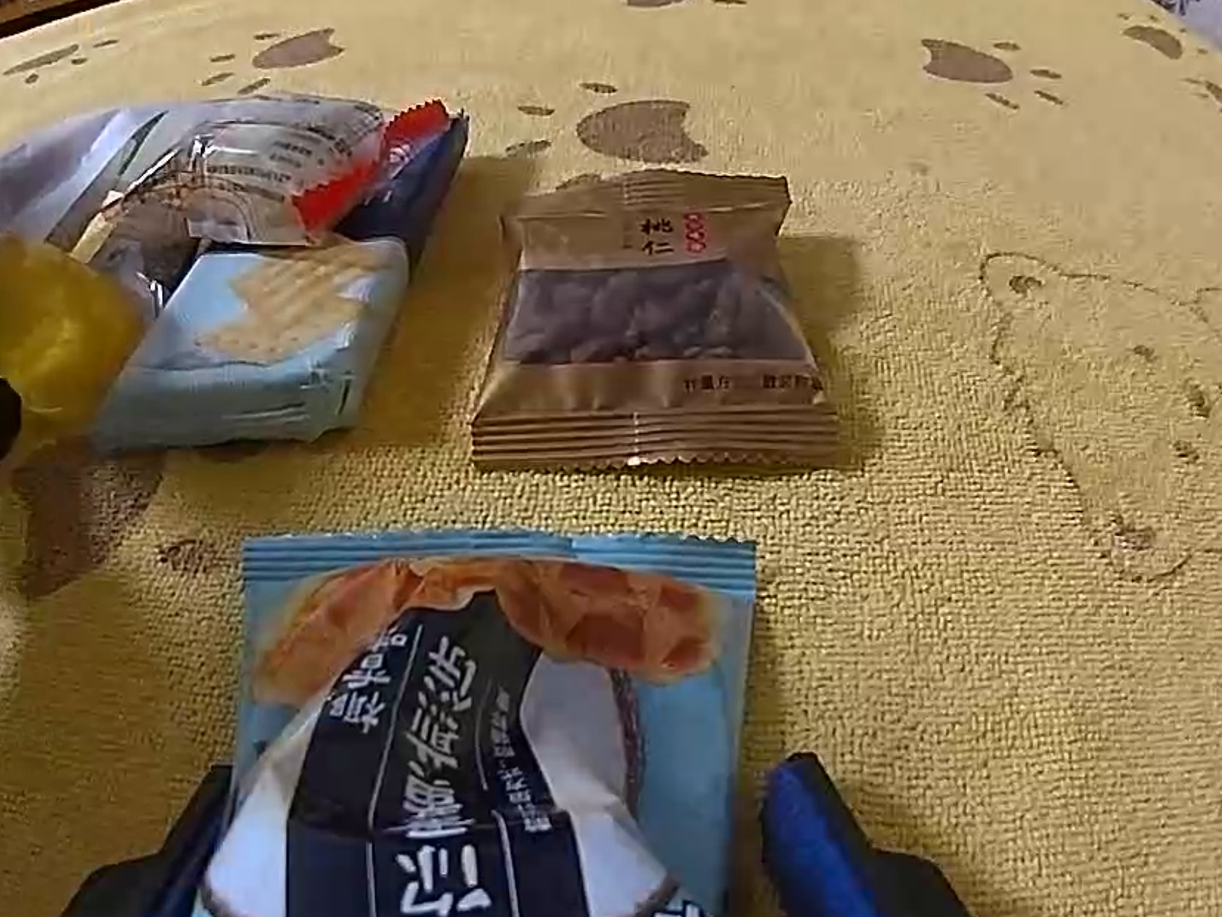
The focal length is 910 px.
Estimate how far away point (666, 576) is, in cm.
12.6
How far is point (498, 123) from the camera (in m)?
0.250
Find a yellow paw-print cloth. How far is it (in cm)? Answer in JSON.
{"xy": [1184, 306], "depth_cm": 17.3}
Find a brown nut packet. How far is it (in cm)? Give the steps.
Position in the image: (653, 328)
Edge pixels: (501, 320), (798, 318)
Span in the image = √((798 − 501)² + (320 − 318)²) = 297 px
True span ≈ 5.5 cm
Distance = focal length × true span ÷ span in the image = 910 × 5.5 ÷ 297 = 16.9 cm
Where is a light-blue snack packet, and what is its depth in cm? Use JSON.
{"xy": [490, 837], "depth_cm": 8.4}
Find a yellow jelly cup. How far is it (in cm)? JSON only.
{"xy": [47, 321], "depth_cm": 16.8}
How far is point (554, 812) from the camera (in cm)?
8.9
